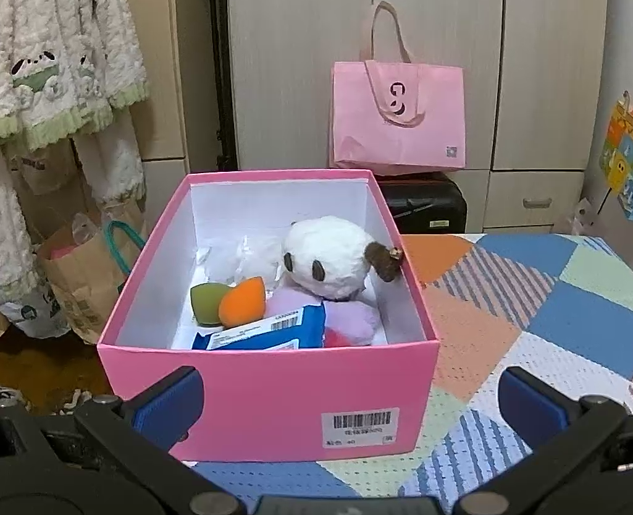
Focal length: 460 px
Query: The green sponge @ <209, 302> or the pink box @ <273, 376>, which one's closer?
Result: The pink box.
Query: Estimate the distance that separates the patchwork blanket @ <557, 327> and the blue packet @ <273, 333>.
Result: 0.285 m.
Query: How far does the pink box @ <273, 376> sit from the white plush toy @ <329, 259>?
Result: 0.148 m.
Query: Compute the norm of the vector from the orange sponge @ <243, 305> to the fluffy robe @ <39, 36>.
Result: 0.763 m.
